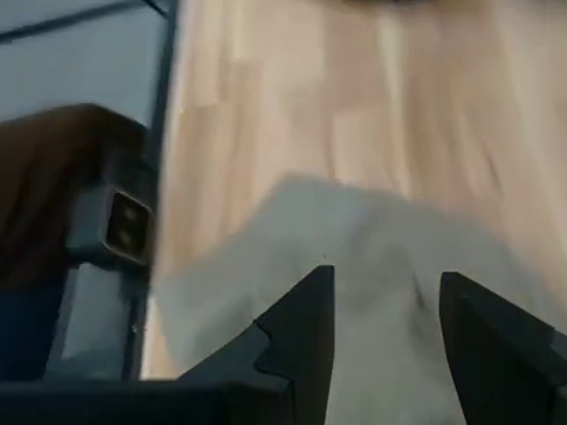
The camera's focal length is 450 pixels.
<question>Checking: how far is point 318,320 from the khaki garment at 374,259 in inches? A rough figure will do.</question>
<answer>8 inches</answer>
<question>Work out whether point 97,53 or the khaki garment at 374,259 is the more distant one.</question>
<answer>point 97,53</answer>
<question>What distance is point 484,29 from the camera at in inches? A rough figure will do.</question>
<answer>13 inches</answer>
<question>How far into the scene is point 318,320, counting from the camera in inches? A rough figure will do.</question>
<answer>3 inches</answer>
<question>Taking 7 inches as the threshold, is point 132,174 beyond it from the camera?</question>
<answer>yes</answer>
